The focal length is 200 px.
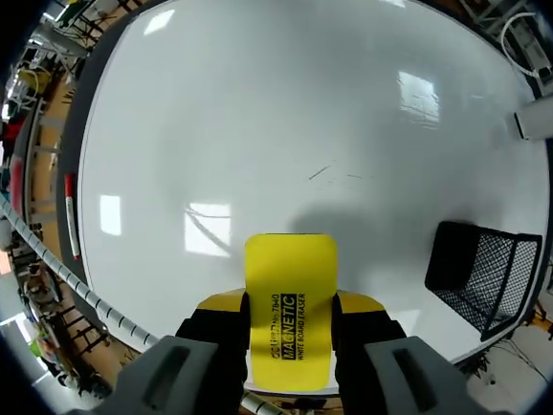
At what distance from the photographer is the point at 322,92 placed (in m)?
0.155

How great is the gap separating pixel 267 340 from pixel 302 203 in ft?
0.353

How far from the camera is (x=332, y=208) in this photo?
0.527ft

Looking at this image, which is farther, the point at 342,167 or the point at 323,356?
the point at 342,167

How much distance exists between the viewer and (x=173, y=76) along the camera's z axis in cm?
17.1

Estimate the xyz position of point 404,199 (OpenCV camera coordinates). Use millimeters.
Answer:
(112, -7, 152)

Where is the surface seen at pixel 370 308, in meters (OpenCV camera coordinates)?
(0.042, 0.046, 0.076)

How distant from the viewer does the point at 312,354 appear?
8.6 cm

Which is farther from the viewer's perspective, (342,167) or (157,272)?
(157,272)

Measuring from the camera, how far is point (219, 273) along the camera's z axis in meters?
0.176

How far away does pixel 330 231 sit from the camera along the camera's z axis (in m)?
0.162

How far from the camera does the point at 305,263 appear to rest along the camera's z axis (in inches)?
3.77

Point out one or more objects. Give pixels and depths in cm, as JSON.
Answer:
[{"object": "flat yellow eraser", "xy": [290, 267], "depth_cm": 9.6}]

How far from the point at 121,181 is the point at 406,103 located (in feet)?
1.044

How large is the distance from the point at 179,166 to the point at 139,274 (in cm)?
13.9

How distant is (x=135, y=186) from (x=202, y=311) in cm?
17.6

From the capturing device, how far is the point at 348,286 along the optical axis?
0.162m
